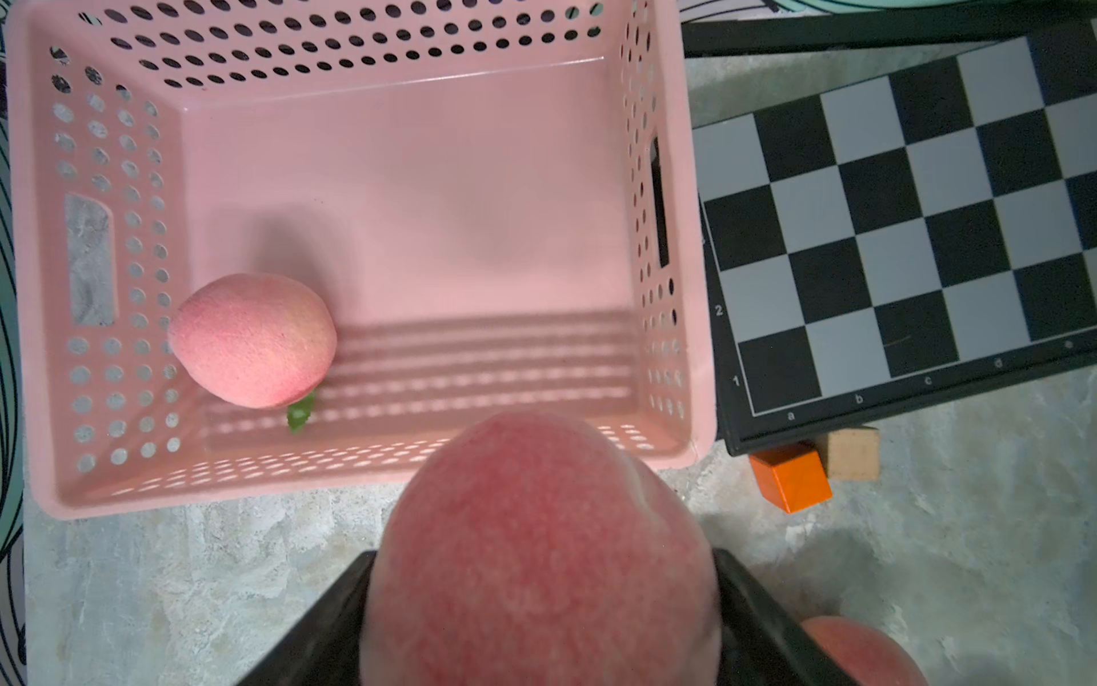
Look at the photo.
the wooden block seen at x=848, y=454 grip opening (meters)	0.035
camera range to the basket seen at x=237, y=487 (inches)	7.5
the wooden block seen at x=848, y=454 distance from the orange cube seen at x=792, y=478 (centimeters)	3.6
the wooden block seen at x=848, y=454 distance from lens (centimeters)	23.1
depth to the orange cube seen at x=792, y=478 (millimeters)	233
